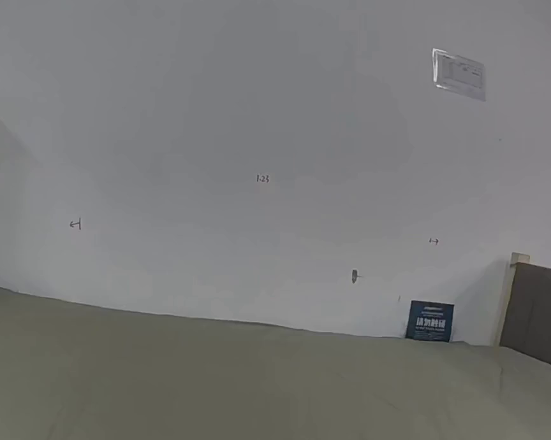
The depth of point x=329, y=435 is 49 centimeters.
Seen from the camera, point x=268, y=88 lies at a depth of 118 centimeters.
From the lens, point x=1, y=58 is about 115 centimeters away.
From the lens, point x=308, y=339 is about 99 centimeters away.
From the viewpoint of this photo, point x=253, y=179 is 117 centimeters away.
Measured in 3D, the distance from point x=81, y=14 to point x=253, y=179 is 96 centimeters.
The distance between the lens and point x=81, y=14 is 116 centimeters.
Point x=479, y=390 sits 68 centimeters from the camera.
